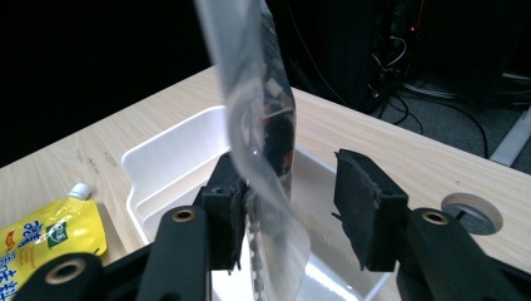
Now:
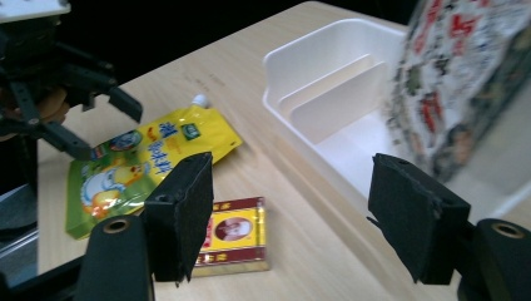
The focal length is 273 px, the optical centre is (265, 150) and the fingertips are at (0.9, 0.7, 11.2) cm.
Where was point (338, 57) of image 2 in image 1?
[209, 146]
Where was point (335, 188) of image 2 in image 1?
out of view
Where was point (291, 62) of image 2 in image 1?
[157, 156]
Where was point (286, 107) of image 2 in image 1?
[145, 211]
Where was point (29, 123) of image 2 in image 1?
out of view
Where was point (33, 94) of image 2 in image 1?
out of view
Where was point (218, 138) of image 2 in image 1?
[85, 241]
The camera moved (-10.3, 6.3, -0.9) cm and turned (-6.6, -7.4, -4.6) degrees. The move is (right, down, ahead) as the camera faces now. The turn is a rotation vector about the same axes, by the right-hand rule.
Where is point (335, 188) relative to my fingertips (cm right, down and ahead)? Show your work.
Same point in image 1: out of view, so can't triangulate
Depth ≈ 25.8 cm
Right of the camera = (x - centre x) * depth / focal length = (335 - 265) * 25.8 / 273 = 6.6 cm
Down from the camera = (y - centre y) * depth / focal length = (188 - 150) * 25.8 / 273 = 3.6 cm
Offset = (right, down, depth) - fingertips = (6.6, 3.6, 25.8) - (0.9, 0.7, 11.2) = (5.7, 2.9, 14.6) cm
Would closing now pinch that exact spot? no
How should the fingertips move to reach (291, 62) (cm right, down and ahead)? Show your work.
Same point in image 1: (157, 156)
Lens distortion: small
Corrected for the turn = (157, 156) rotated by (6.6, 7.4, 4.6) degrees = (197, 118)
Shift in x = 197 - 291 = -94 px
Pixels from centre = 197 - 265 = -68 px
Depth = (focal length * move right - pixels from centre * move ahead) / shift = (273 * (-10.3) - (-68) * (-0.9)) / (-94) = (-2811.9 - 61.2) / (-94) = -2873.1 / (-94) = 30.6 cm
Right of the camera = (x - centre x) * depth / focal length = (291 - 265) * 30.6 / 273 = 2.9 cm
Down from the camera = (y - centre y) * depth / focal length = (62 - 150) * 30.6 / 273 = -9.9 cm
Offset = (right, down, depth) - fingertips = (2.9, -9.9, 30.6) - (0.9, 0.7, 11.2) = (2.0, -10.6, 19.4) cm
Would closing now pinch that exact spot? no
